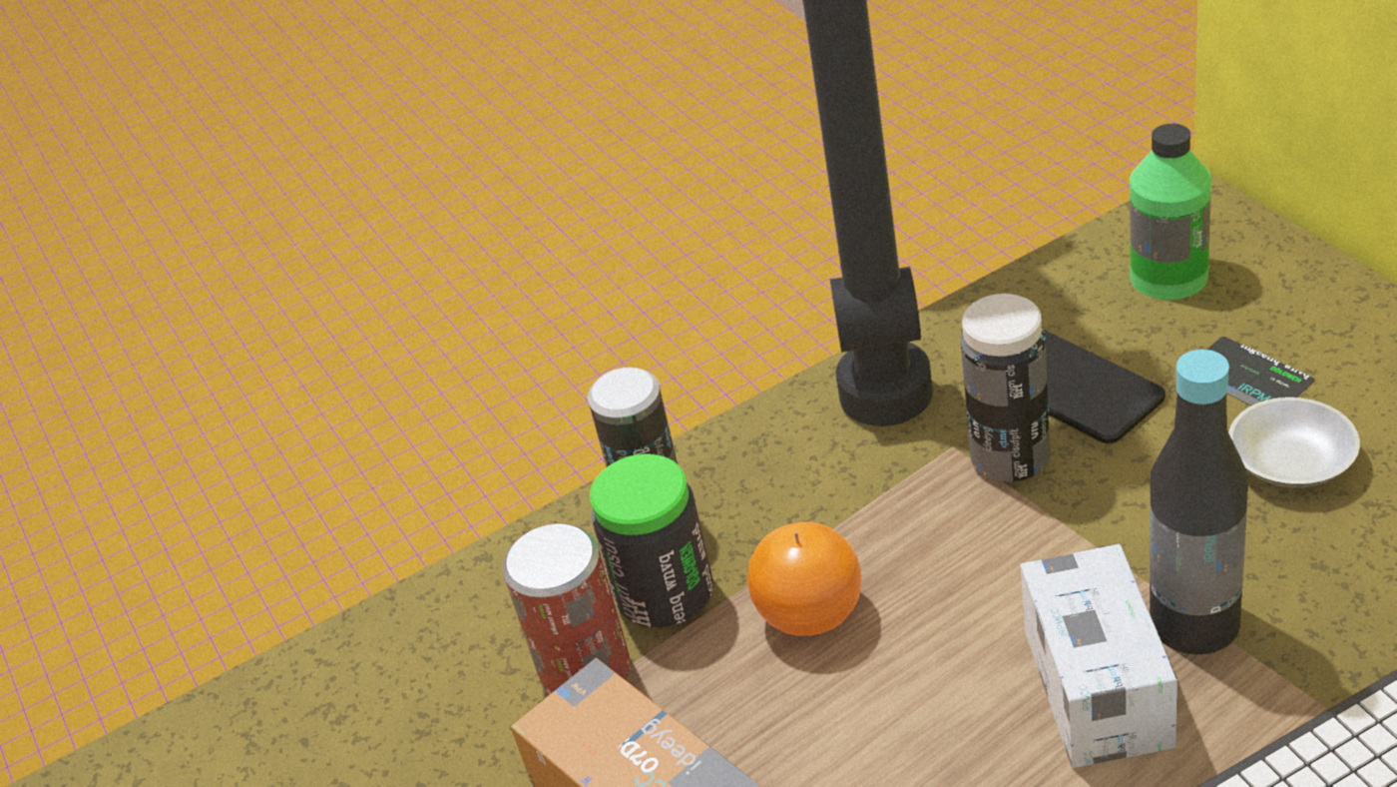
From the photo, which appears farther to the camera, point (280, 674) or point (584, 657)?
point (280, 674)

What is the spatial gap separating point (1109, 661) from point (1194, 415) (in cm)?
16.5

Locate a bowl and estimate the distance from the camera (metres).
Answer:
(1294,441), 1.313 metres

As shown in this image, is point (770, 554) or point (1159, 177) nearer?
point (770, 554)

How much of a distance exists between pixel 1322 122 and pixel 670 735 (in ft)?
2.47

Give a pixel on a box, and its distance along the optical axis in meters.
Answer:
(1099,656), 1.110 meters

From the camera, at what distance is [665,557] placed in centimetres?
123.0

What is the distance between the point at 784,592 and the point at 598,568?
0.429ft

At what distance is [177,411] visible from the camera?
3059 millimetres

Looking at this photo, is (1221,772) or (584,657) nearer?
(1221,772)

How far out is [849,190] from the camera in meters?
1.29

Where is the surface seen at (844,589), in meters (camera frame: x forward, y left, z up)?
(1.214, -0.101, -0.135)

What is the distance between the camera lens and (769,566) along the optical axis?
3.992 feet

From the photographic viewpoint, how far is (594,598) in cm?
118.1

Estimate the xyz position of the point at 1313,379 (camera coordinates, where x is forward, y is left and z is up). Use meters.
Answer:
(1.364, -0.475, 0.011)

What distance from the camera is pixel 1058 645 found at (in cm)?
112.2

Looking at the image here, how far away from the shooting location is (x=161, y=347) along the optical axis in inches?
126.37

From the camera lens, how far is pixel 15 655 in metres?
2.67

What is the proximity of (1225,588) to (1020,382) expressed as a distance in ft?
0.69
